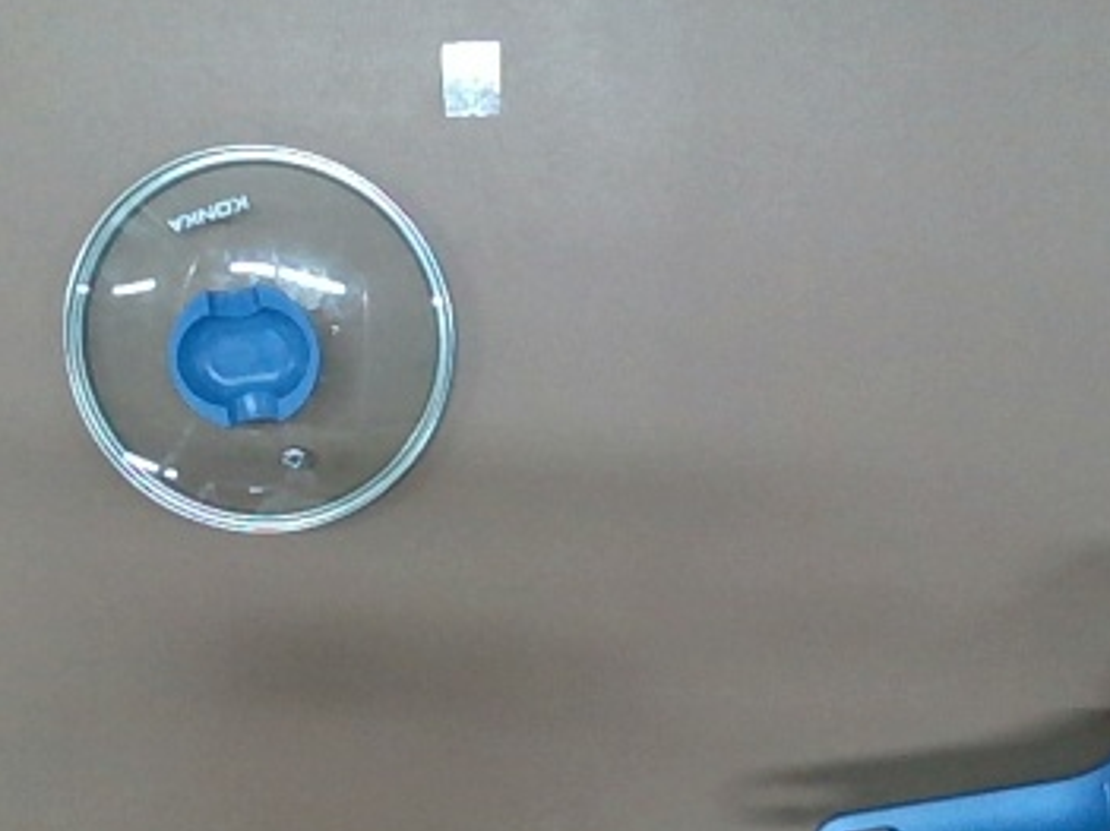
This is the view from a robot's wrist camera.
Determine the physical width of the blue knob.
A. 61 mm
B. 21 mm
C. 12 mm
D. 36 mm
A
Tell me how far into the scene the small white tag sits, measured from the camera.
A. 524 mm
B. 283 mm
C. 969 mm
A
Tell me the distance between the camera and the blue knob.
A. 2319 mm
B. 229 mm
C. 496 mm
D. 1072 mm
C
